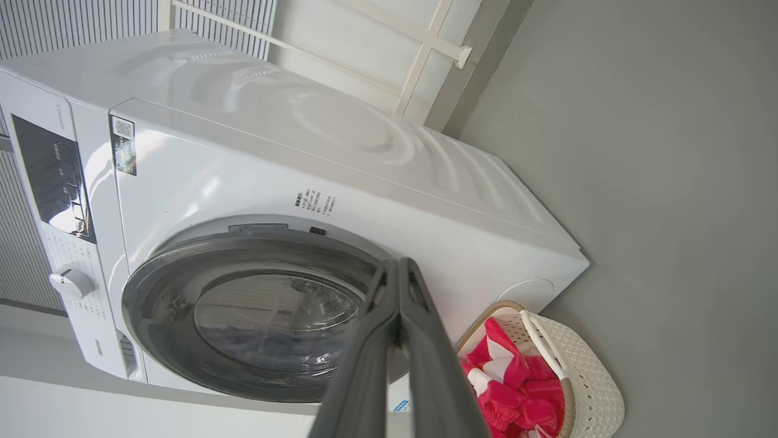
Prompt: I'd like to know the width of the knob. Round it.
Response: Roughly 5 cm.

Prompt: What's the distance to the control panel from the camera position? Round it.
Response: Roughly 34 cm.

